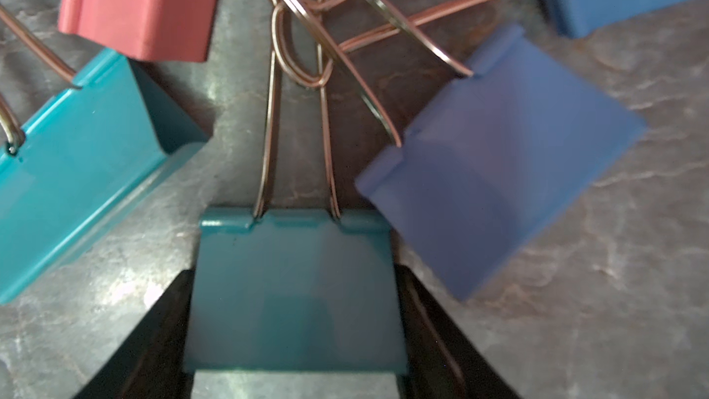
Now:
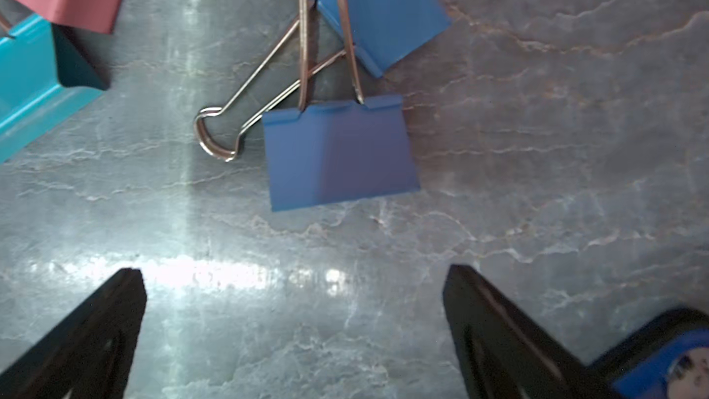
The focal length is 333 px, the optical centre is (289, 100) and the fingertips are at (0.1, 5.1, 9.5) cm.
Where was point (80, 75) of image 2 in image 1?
[178, 129]
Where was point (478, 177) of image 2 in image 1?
out of view
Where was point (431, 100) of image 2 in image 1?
[680, 89]
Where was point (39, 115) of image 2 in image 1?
[134, 196]
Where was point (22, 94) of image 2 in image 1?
[108, 169]
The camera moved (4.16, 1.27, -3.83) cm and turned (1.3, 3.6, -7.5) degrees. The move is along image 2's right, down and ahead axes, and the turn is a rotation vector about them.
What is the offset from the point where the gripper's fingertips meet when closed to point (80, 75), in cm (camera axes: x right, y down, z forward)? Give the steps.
In image 1: (178, 129)
Lens distortion: small
With the camera's turn undone = (178, 129) rotated by (-1.3, -3.6, 7.5) degrees = (151, 121)
Parallax in x = 151 − 80 = 71 px
Pixels from centre = 151 − 289 = -138 px
Depth = (focal length × move right − pixels from centre × move ahead) ÷ parallax = (333 × 4.16 − (-138) × (-3.83)) ÷ 71 = (1385.28 − 528.54) ÷ 71 = 856.74 ÷ 71 = 12.1 cm
Right of the camera = (x − centre x) × depth ÷ focal length = (80 − 289) × 12.1 ÷ 333 = -7.6 cm
Down from the camera = (y − centre y) × depth ÷ focal length = (75 − 100) × 12.1 ÷ 333 = -0.9 cm
Offset = (right, down, depth) − fingertips = (-7.6, -0.9, 12.1) − (0.1, 5.1, 9.5) = (-7.7, -6.0, 2.6) cm
Between the fingers? no
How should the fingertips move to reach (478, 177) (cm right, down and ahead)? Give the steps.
In image 1: out of view, so can't triangulate
Depth by eye ≈ 13.7 cm
Right of the camera ≈ 7.8 cm
Down from the camera ≈ 2.9 cm
Offset = (right, down, depth) − fingertips = (7.8, 2.9, 13.7) − (0.1, 5.1, 9.5) = (7.7, -2.2, 4.2) cm
Between the fingers? no
